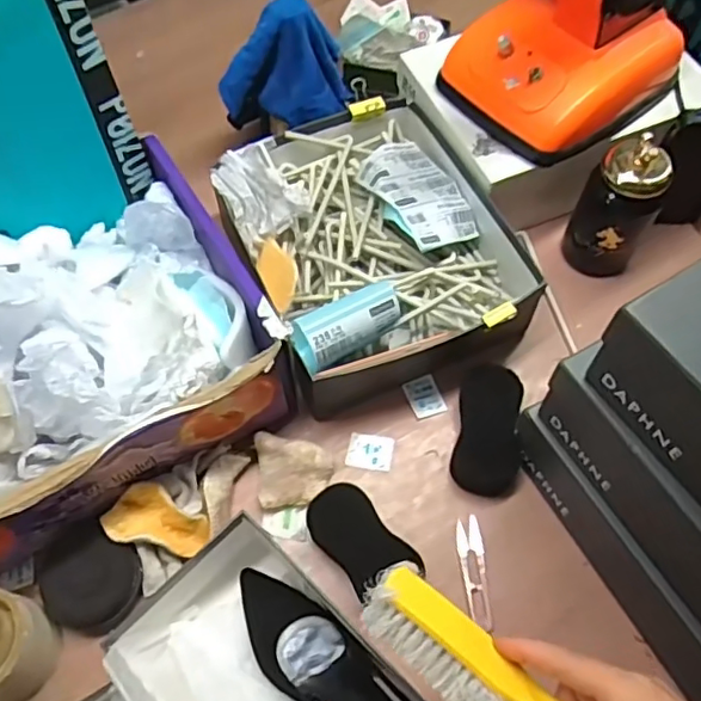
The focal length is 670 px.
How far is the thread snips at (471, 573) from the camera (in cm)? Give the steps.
Endpoints: (468, 516), (490, 632)
Actual size ≈ 11.0 cm
Size in the image = √((490 − 468)² + (632 − 516)²) = 118 px
Distance from the camera = focal length × actual size ÷ size in the image = 670 × 11.0 ÷ 118 = 62.5 cm
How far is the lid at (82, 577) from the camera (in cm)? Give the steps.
Endpoints: (90, 518), (90, 636)
Actual size ≈ 10.9 cm
Size in the image = 636 − 518 = 118 px
Distance from the camera = focal length × actual size ÷ size in the image = 670 × 10.9 ÷ 118 = 61.9 cm
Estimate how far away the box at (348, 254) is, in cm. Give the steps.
Endpoints: (325, 119), (441, 371)
Actual size ≈ 30.3 cm
Size in the image = √((441 − 325)² + (371 − 119)²) = 277 px
Distance from the camera = focal length × actual size ÷ size in the image = 670 × 30.3 ÷ 277 = 73.3 cm
